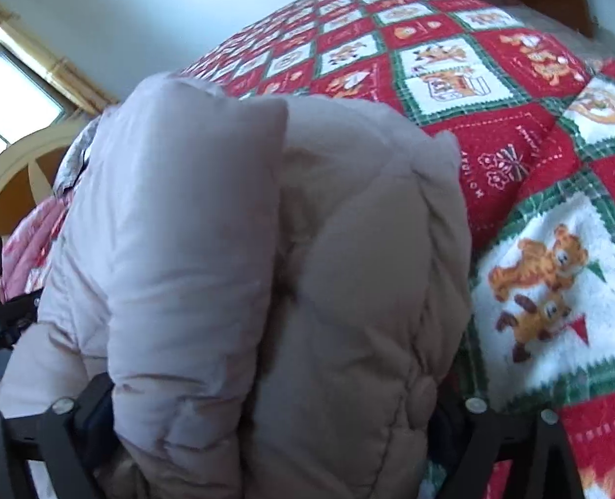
Is the camera more than 0.95 metres away from pixel (206, 42)? (Y/N)
Answer: Y
For the log: distance between pixel (472, 107) and pixel (272, 383)?
Answer: about 0.209 metres
Let me know the depth of pixel (177, 40).
Answer: about 1.714 metres
Not the pixel distance, the real one: how far is pixel (404, 65) from pixel (177, 40)?
Answer: about 2.290 metres
What is the Euclidean distance between pixel (206, 42) and pixel (414, 315)?
Answer: about 2.423 metres
